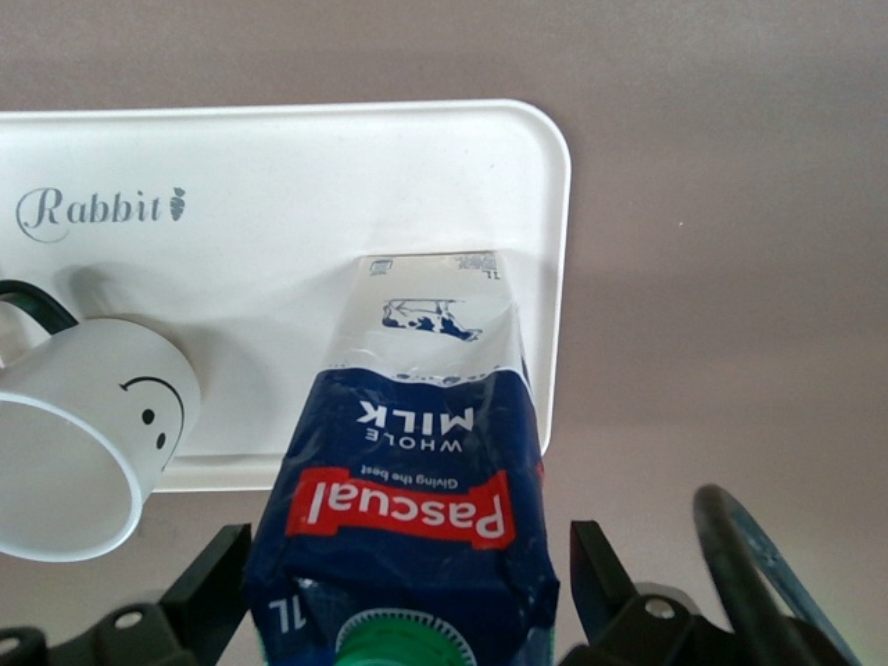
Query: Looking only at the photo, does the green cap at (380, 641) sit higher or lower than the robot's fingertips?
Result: Lower
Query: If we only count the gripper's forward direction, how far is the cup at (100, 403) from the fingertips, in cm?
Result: ~7.4 cm
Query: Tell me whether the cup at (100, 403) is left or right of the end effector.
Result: Left
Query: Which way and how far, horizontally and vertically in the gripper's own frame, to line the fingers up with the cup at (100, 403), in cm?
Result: 14.1 cm left / 2.2 cm up
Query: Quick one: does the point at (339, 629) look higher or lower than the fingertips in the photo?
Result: Lower
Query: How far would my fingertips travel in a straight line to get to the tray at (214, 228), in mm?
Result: ~192 mm
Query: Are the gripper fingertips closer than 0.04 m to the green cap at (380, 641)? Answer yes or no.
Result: No
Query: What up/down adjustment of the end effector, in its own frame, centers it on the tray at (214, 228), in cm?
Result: 10.1 cm up
